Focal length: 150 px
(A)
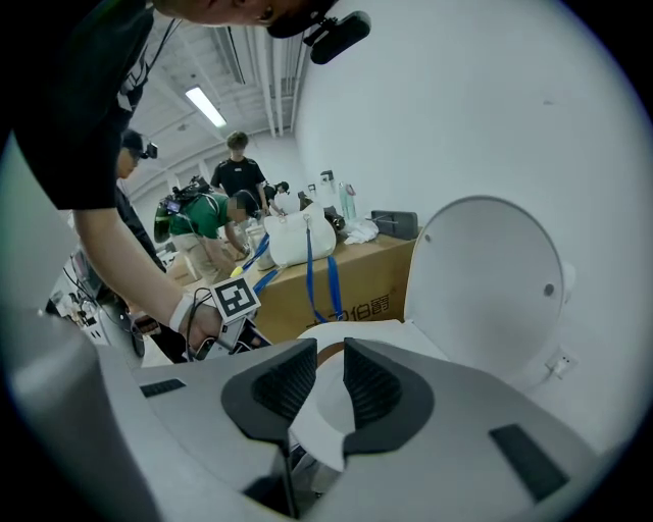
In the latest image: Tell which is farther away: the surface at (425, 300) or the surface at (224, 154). the surface at (224, 154)
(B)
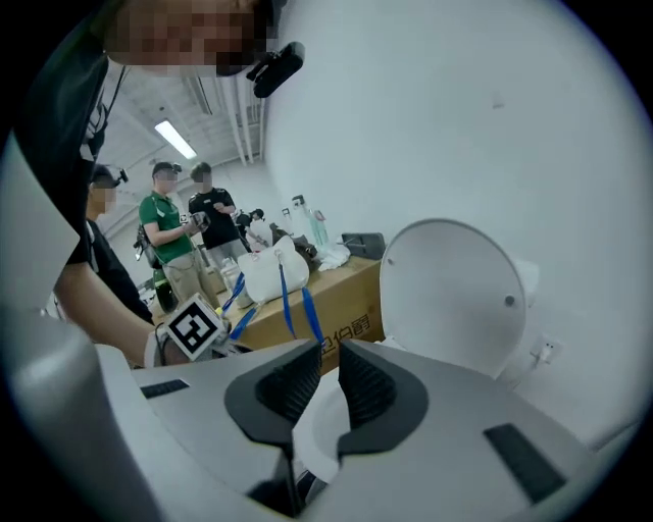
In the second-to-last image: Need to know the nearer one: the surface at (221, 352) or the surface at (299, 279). the surface at (221, 352)
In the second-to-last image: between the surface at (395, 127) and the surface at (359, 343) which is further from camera the surface at (395, 127)
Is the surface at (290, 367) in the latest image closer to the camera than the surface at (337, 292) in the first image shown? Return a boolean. true
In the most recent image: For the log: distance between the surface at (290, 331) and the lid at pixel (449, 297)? about 46.4 centimeters
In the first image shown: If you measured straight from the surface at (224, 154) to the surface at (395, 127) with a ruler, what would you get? about 401.9 centimeters
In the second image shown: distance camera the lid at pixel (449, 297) about 26.6 centimeters
